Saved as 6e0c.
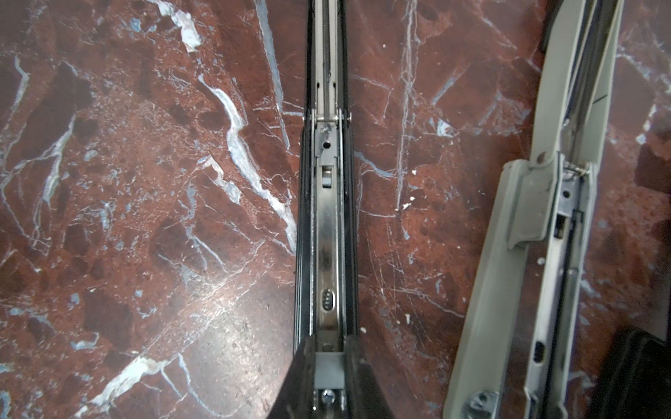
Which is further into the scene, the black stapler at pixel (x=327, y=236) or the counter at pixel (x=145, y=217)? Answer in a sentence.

Of the black stapler at pixel (x=327, y=236) and the counter at pixel (x=145, y=217), the more remote from the camera is the counter.

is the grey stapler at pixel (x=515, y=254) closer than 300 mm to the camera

Yes.

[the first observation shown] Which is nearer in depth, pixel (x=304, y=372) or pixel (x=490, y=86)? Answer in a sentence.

Comparing how far pixel (x=304, y=372) and pixel (x=490, y=86) are from the camera, the nearer is pixel (x=304, y=372).

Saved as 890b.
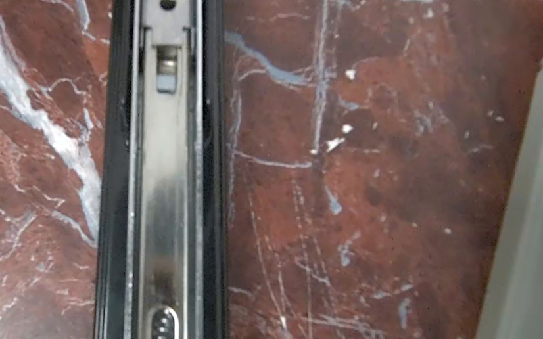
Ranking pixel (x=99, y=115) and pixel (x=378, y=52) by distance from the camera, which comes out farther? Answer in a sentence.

Of pixel (x=99, y=115) and pixel (x=378, y=52), the one sitting further away is pixel (x=378, y=52).

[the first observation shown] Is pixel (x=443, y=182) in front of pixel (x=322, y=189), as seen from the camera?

No.

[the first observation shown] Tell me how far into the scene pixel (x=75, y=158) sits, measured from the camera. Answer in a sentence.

The scene depth at pixel (x=75, y=158) is 152 mm.

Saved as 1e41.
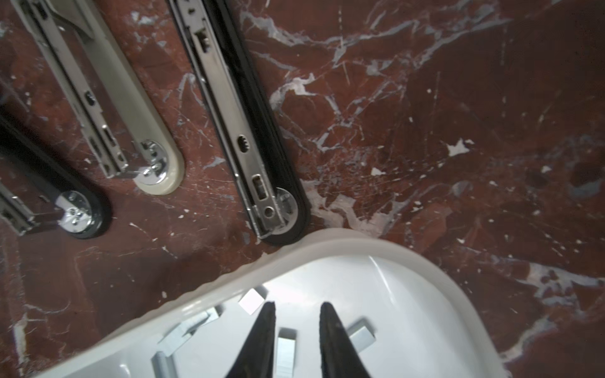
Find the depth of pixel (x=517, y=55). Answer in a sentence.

The distance between the lens and pixel (x=517, y=55) is 124 mm.

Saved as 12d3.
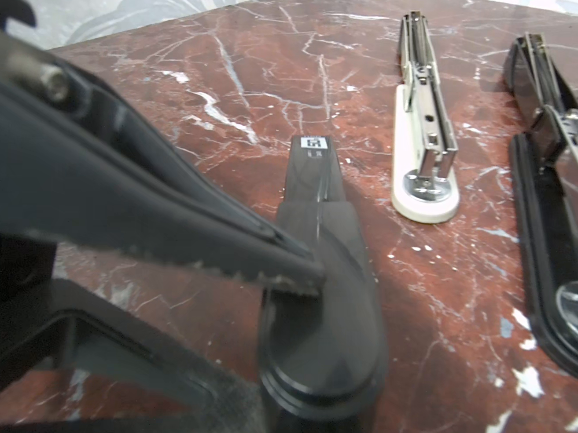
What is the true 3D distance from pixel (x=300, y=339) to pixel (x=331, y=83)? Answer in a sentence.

The real-world distance between pixel (x=300, y=339) and pixel (x=331, y=83) is approximately 283 mm.

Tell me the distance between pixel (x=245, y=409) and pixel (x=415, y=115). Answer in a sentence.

Between pixel (x=245, y=409) and pixel (x=415, y=115), the distance is 196 mm.

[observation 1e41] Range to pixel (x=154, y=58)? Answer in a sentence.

The camera sees pixel (x=154, y=58) at a depth of 148 mm.

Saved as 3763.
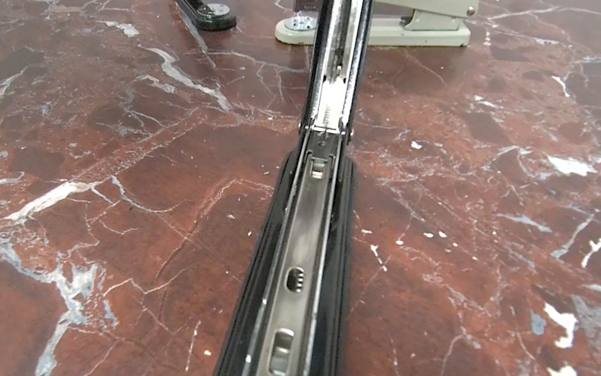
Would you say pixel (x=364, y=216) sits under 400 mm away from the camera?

Yes.

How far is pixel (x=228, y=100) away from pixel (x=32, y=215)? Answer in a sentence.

The distance of pixel (x=228, y=100) from pixel (x=32, y=215) is about 135 mm.

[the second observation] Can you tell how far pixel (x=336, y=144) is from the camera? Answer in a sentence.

The camera is separated from pixel (x=336, y=144) by 137 mm.

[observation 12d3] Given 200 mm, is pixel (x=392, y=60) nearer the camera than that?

No.

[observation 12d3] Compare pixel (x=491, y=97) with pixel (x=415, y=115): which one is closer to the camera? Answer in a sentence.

Of pixel (x=491, y=97) and pixel (x=415, y=115), the one in front from the camera's view is pixel (x=415, y=115).

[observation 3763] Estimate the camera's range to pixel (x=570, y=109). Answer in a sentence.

Pixel (x=570, y=109) lies at roughly 265 mm from the camera.

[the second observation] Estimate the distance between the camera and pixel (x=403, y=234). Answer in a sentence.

Pixel (x=403, y=234) is at a depth of 136 mm.

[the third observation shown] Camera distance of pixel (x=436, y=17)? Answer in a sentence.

The camera is separated from pixel (x=436, y=17) by 127 mm.

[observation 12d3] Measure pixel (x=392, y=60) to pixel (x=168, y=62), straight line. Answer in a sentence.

The segment joining pixel (x=392, y=60) and pixel (x=168, y=62) has a length of 257 mm.

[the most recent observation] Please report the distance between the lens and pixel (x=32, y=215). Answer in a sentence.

The distance from the camera to pixel (x=32, y=215) is 168 mm.

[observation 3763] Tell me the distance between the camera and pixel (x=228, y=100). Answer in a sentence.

Pixel (x=228, y=100) has a depth from the camera of 254 mm.

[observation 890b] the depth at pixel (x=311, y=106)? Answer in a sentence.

Pixel (x=311, y=106) sits 138 mm from the camera.

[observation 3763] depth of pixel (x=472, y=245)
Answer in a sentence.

From where the picture was taken, pixel (x=472, y=245) is about 174 mm away.

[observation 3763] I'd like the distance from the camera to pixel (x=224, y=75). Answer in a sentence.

Pixel (x=224, y=75) lies at roughly 279 mm from the camera.

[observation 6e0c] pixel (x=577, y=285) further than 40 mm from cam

Yes.

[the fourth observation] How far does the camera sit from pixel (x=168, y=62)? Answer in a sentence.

Pixel (x=168, y=62) has a depth from the camera of 370 mm.

